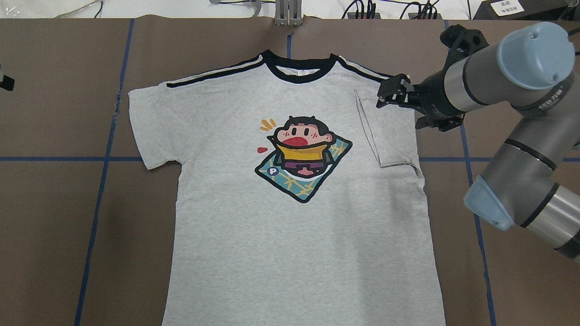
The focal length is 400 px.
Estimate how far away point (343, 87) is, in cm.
97.0
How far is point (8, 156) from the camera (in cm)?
89.4
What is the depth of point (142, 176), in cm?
88.4
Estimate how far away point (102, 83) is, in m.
0.971
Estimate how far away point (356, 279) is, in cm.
80.3
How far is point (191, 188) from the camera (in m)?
0.866
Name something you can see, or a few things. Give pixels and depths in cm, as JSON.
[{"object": "grey cartoon print t-shirt", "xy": [298, 232], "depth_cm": 83.3}]
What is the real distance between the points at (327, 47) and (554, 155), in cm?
64.1
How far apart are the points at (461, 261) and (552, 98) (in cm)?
40.0
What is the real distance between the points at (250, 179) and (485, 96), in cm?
49.1
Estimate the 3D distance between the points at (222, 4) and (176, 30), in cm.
24.6
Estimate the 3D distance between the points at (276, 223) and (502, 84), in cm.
48.8
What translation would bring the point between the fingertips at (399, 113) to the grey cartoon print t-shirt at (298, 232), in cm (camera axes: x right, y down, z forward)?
-19.4, 23.2, 5.8
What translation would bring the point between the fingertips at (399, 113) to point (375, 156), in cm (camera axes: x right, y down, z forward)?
-2.3, 6.7, 12.5
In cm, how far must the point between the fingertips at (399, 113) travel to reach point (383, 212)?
20.7
